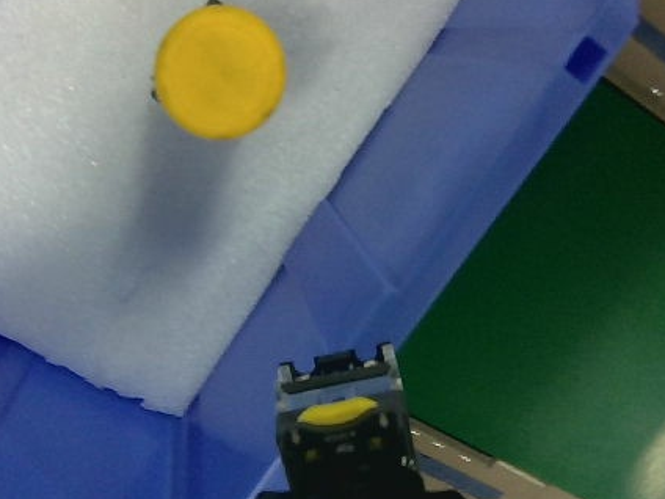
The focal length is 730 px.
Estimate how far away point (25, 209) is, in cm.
28.9
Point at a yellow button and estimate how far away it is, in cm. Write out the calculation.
Position in the image: (220, 61)
Endpoints: (174, 119), (267, 26)
Size in pixels = √((267 − 174)² + (119 − 26)²) = 132 px
Physical size ≈ 3.8 cm
Depth = focal length × physical size / size in pixels = 730 × 3.8 / 132 = 21.0 cm
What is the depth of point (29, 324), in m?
0.304
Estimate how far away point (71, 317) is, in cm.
30.6
